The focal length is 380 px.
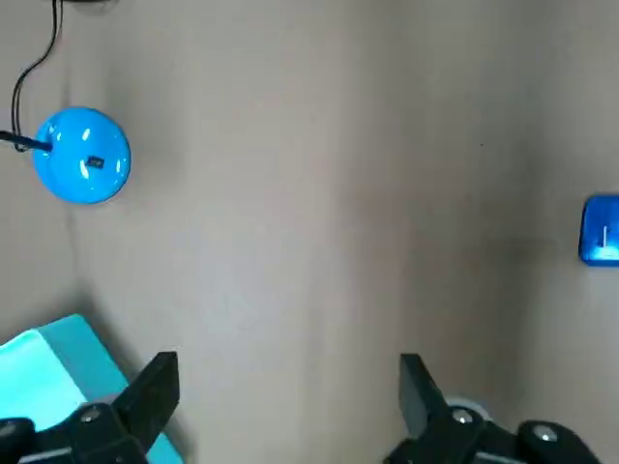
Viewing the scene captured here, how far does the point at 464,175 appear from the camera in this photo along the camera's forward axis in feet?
1.860

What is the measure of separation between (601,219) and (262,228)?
0.508 meters

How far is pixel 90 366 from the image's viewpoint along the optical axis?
53.4cm

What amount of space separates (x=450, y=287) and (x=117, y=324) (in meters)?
0.527

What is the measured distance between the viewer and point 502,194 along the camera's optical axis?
570 mm

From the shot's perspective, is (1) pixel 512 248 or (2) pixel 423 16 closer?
(2) pixel 423 16

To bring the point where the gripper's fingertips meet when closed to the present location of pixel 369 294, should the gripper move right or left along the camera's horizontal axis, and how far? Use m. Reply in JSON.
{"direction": "right", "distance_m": 0.100}

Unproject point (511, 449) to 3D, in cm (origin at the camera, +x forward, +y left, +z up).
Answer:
(9.2, -4.9, -5.2)

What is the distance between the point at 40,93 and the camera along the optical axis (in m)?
0.551

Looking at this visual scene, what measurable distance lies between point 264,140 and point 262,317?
0.272 meters

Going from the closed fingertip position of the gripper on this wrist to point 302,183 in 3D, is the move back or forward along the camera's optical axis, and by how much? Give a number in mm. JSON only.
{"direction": "forward", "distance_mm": 411}

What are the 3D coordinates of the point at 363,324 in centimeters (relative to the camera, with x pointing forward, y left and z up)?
(59.1, -8.2, -13.7)

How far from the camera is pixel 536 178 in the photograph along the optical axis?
0.568 meters

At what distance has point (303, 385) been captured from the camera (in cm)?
60.1

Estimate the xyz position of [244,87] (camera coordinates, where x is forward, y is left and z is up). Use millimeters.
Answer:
(552, 99, 222)

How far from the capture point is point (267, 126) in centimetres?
55.8

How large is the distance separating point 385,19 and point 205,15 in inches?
10.32

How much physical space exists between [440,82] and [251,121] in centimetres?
28.5

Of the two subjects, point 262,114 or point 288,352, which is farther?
point 288,352

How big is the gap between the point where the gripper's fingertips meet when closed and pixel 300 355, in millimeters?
461

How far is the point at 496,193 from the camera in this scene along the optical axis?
0.570m

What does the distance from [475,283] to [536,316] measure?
0.372 feet

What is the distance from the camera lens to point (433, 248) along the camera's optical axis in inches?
22.78

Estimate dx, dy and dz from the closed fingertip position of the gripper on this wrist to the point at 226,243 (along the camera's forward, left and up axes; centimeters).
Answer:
(42.1, 12.1, 4.2)
